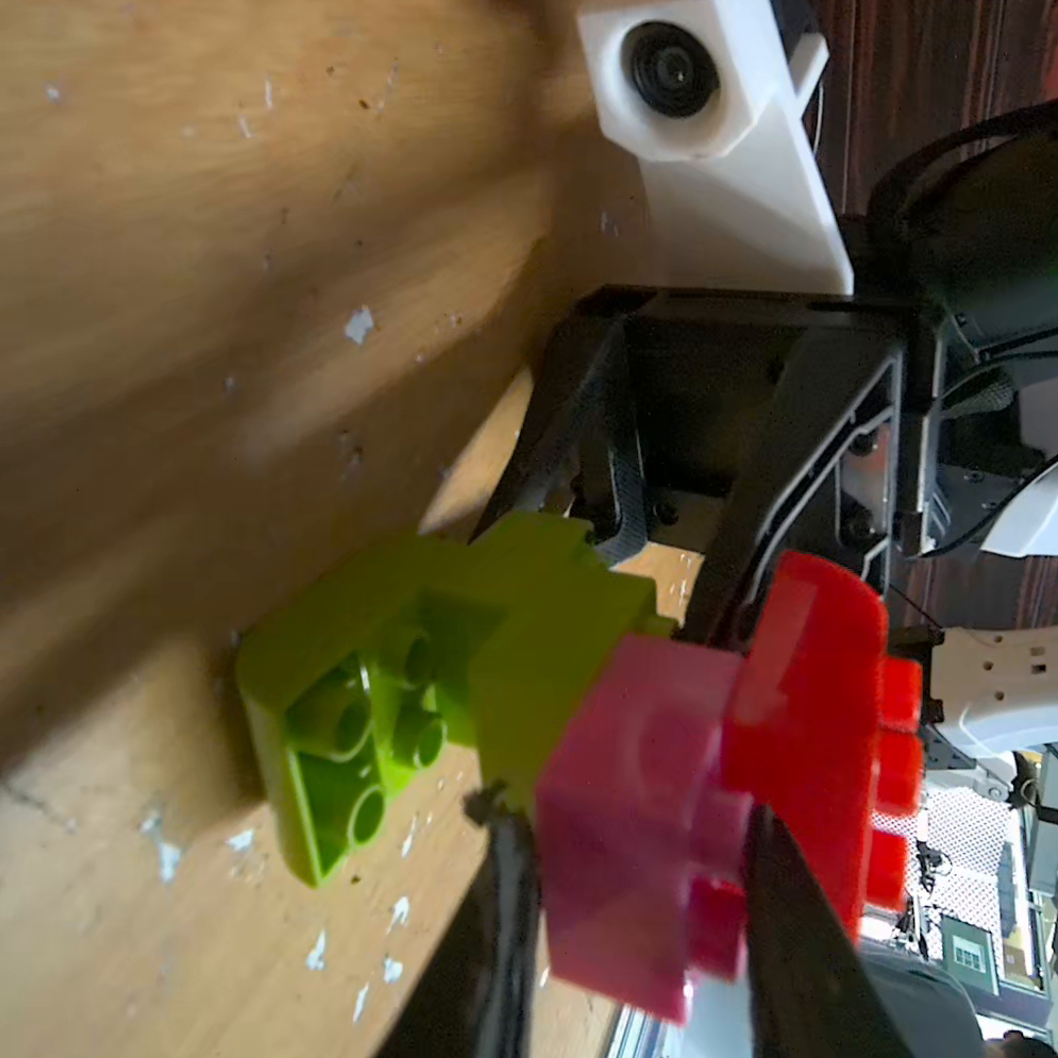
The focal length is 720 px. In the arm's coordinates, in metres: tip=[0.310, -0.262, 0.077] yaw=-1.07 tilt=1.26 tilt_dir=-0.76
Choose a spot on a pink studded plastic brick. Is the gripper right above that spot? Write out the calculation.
Pink studded plastic brick: at (606, 891)
Where the gripper would land: (322, 775)
Error right in the image ≈ 0.005 m
Error up in the image ≈ -0.012 m
Image right, in the arm's axes = (cos(yaw), sin(yaw)) = (cos(-1.07), sin(-1.07)) = (0.480, -0.877)
Image up, in the arm's axes = (-sin(yaw), cos(yaw)) = (0.877, 0.480)
Move = error right × image right + error up × image up = 0.005 × (0.480, -0.877) + (-0.012) × (0.877, 0.480) = (-0.008, -0.010) m
Target = tip + move = (0.310, -0.262) + (-0.008, -0.010) = (0.302, -0.272) m
Length of the move = √((-0.008)² + (-0.010)²) = 0.013 m
Lined up (within 0.02 m)? 0.013 < 0.02, so yes
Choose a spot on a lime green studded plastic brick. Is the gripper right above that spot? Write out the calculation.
Lime green studded plastic brick: at (450, 642)
Where the gripper would land: (322, 775)
Error right in the image ≈ 0.023 m
Error up in the image ≈ 0.011 m
Image right, in the arm's axes = (cos(yaw), sin(yaw)) = (cos(-1.07), sin(-1.07)) = (0.480, -0.877)
Image up, in the arm's axes = (-sin(yaw), cos(yaw)) = (0.877, 0.480)
Move = error right × image right + error up × image up = 0.023 × (0.480, -0.877) + 0.011 × (0.877, 0.480) = (0.021, -0.015) m
Target = tip + move = (0.310, -0.262) + (0.021, -0.015) = (0.331, -0.277) m
Length of the move = √(0.021² + (-0.015)²) = 0.026 m
Lined up (within 0.02 m)? 0.026 ≥ 0.02, so no
